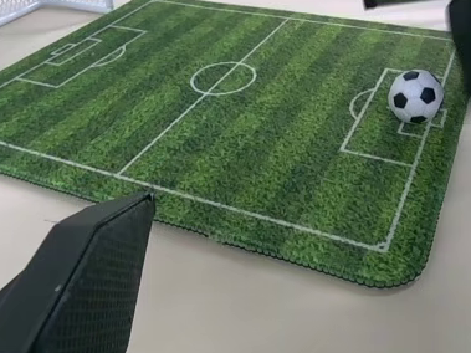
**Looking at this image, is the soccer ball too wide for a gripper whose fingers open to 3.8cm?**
nope

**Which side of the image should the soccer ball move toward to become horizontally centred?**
left

